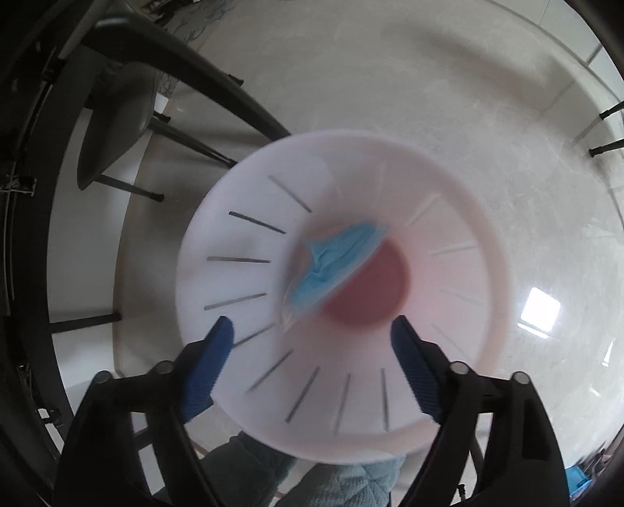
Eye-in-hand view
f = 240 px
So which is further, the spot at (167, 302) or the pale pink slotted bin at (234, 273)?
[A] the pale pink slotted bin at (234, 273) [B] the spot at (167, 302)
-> B
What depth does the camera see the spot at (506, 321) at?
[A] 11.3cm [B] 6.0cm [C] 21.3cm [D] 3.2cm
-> A
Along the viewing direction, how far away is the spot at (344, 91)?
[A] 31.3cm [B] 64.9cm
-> B
